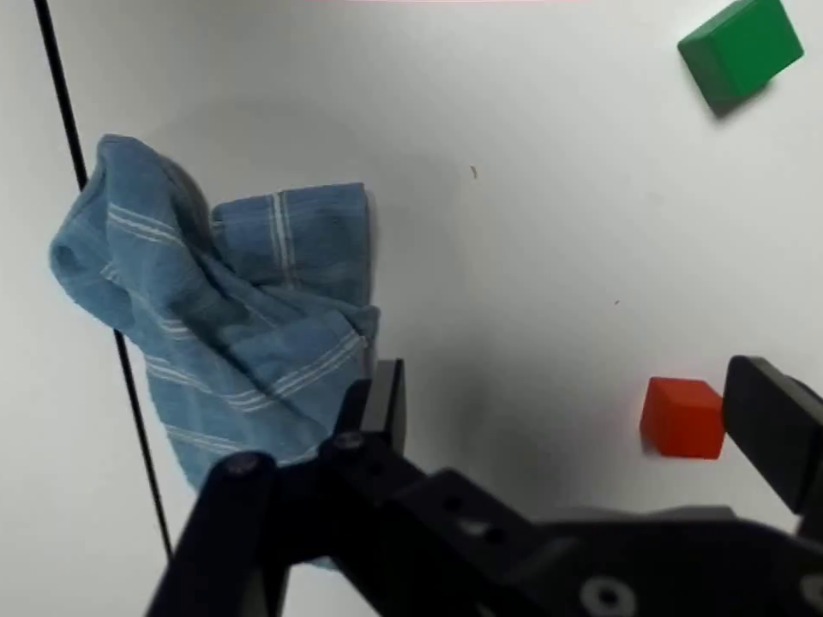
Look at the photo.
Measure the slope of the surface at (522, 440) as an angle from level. About 0 degrees.
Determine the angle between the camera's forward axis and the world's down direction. About 17 degrees.
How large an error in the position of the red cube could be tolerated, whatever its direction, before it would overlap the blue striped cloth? About 23.3 cm.
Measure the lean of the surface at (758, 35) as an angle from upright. About 89 degrees.
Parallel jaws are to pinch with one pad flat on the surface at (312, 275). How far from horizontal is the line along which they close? About 75 degrees.
